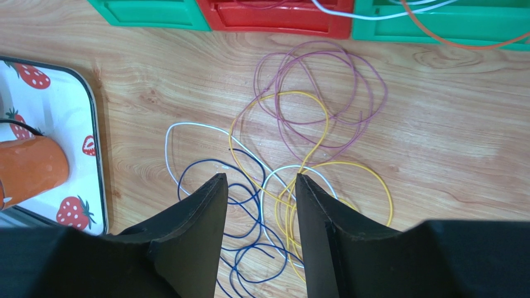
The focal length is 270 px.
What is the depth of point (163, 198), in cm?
36.2
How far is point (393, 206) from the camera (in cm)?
25.3
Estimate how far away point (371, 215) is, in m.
0.263
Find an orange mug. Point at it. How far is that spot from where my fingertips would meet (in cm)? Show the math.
Where the fingertips would meet: at (260, 178), depth: about 14.9 cm
Orange mug: at (34, 162), depth: about 36.7 cm
Forward = object depth - fingertip depth = 36.7 - 14.9 = 21.8 cm
Right of the fingertips: about -31.5 cm
Down from the fingertips: about 0.3 cm
Straight-line distance = sqrt(forward^2 + right^2 + down^2) = sqrt(21.8^2 + (-31.5)^2 + 0.3^2) = 38.3 cm
